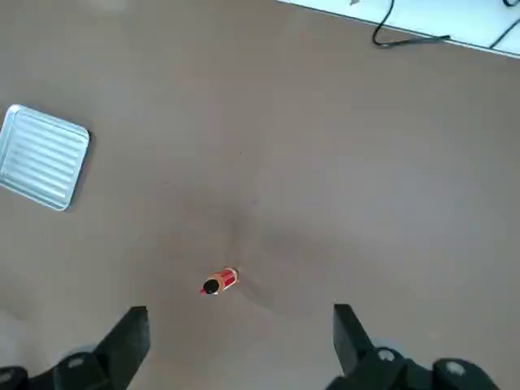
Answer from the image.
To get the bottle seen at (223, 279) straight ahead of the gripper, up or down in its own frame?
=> In the gripper's frame, the vertical direction toward the bottle seen at (223, 279) is down.
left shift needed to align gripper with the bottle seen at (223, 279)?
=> Yes
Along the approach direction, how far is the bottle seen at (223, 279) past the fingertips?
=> The fingertips would draw even with the bottle seen at (223, 279) after a forward move of 37.5 centimeters.
